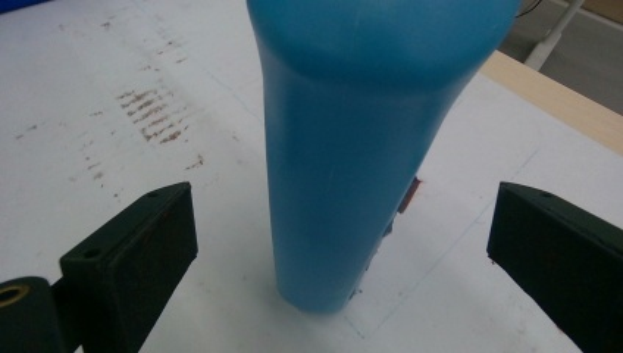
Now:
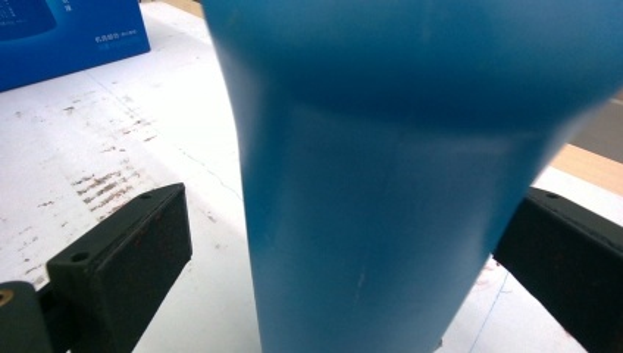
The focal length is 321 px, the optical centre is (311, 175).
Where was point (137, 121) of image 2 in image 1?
[169, 42]
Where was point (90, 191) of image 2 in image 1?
[132, 106]
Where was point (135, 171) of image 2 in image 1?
[169, 90]
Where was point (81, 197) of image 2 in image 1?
[125, 110]
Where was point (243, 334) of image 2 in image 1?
[258, 231]
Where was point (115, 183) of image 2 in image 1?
[152, 100]
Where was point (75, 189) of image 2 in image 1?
[119, 102]
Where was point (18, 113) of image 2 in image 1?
[61, 26]
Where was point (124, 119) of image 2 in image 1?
[156, 39]
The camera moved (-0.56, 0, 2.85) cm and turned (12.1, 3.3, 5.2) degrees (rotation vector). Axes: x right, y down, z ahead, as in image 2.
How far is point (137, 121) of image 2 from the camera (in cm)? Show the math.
Match in image 1: (169, 42)
Lens distortion: small
With the camera's turn undone = (169, 42) rotated by (-12.1, -3.3, -5.2) degrees = (147, 127)
Disparity in x = 147 - 137 = 10 px
Pixels from centre = 147 - 311 = -164 px
Depth = (focal length * move right - pixels from centre * move ahead) / disparity = (321 * (-0.56) - (-164) * 2.85) / 10 = (-179.76 - (-467.4)) / 10 = 287.64 / 10 = 28.8 cm
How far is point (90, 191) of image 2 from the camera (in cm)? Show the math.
Match in image 1: (132, 106)
Lens distortion: small
With the camera's turn undone = (132, 106) rotated by (-12.1, -3.3, -5.2) degrees = (108, 191)
Disparity in x = 108 - 90 = 18 px
Pixels from centre = 108 - 311 = -203 px
Depth = (focal length * move right - pixels from centre * move ahead) / disparity = (321 * (-0.56) - (-203) * 2.85) / 18 = (-179.76 - (-578.55)) / 18 = 398.79 / 18 = 22.2 cm
